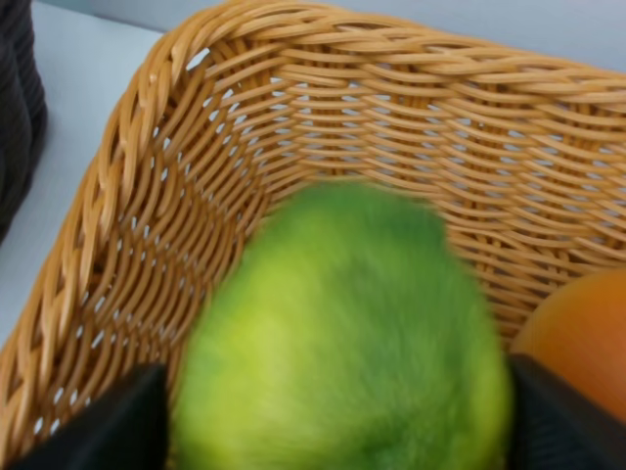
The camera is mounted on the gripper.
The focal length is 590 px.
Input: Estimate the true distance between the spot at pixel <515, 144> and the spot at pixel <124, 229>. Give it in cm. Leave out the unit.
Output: 12
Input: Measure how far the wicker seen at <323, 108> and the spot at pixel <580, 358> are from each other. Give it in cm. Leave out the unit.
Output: 11
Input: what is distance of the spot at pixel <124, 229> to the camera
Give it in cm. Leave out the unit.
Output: 16
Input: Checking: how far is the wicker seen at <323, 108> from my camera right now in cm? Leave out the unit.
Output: 19
